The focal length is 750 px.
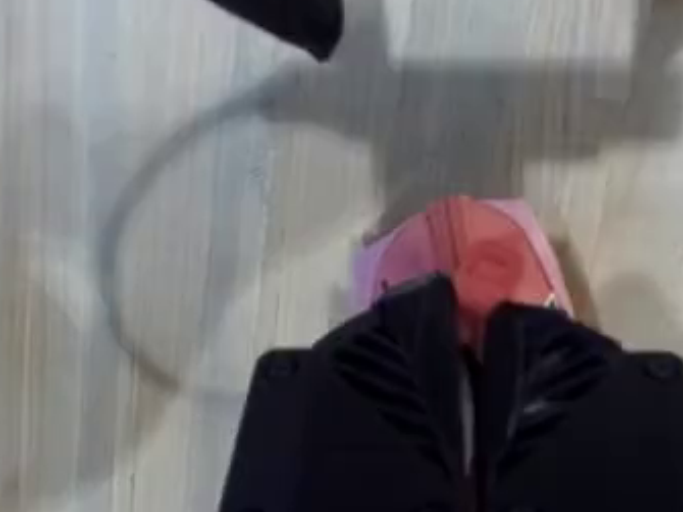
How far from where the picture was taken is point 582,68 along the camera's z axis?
28.4cm

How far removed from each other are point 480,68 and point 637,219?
0.295ft

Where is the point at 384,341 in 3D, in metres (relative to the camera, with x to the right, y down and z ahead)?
(0.010, 0.020, 0.172)

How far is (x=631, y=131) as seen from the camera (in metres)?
0.287

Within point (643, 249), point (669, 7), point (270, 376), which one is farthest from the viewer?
point (643, 249)

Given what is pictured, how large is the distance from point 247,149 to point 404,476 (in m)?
0.195

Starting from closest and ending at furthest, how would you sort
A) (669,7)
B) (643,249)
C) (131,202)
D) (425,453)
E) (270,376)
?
(425,453) → (270,376) → (669,7) → (643,249) → (131,202)

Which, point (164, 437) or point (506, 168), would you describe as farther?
point (164, 437)

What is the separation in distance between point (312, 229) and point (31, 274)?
117mm

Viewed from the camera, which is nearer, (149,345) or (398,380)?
(398,380)

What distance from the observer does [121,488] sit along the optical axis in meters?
0.353

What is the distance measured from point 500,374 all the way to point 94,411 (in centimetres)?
23.0

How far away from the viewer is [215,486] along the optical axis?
1.140ft

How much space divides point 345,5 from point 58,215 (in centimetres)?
14.3

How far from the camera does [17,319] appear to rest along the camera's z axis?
337 millimetres

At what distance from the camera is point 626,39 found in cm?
27.9

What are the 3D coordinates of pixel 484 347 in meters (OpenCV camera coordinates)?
(0.035, 0.022, 0.178)

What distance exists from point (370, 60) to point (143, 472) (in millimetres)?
206

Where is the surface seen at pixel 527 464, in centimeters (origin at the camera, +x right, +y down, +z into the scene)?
(3.5, 4.0, 13.8)

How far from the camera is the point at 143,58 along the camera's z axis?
30.4cm

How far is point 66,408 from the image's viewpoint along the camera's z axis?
13.59 inches

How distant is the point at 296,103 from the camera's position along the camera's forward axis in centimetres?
30.1
